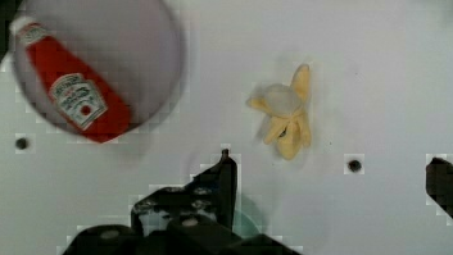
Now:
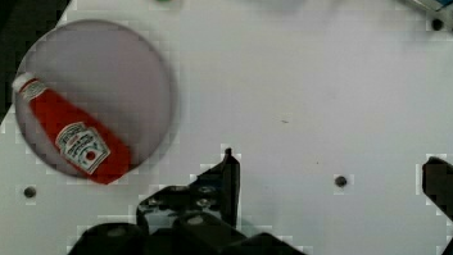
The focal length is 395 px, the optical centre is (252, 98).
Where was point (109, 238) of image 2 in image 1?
on the gripper
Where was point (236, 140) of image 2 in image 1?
hidden
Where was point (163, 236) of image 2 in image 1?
on the gripper
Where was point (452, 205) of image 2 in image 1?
on the gripper
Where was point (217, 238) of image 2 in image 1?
on the gripper
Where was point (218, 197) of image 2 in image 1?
on the gripper
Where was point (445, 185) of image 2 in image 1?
on the gripper
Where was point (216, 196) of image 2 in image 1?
on the gripper
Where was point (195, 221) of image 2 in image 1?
on the gripper
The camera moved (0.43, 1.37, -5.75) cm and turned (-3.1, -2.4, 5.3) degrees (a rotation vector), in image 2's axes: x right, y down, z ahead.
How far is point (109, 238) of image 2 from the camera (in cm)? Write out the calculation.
Same point in image 1: it moves with the camera, so can't triangulate
Estimated depth ≈ 9.2 cm
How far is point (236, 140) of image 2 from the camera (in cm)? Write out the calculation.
Same point in image 1: hidden, so can't triangulate
Estimated depth ≈ 52.8 cm
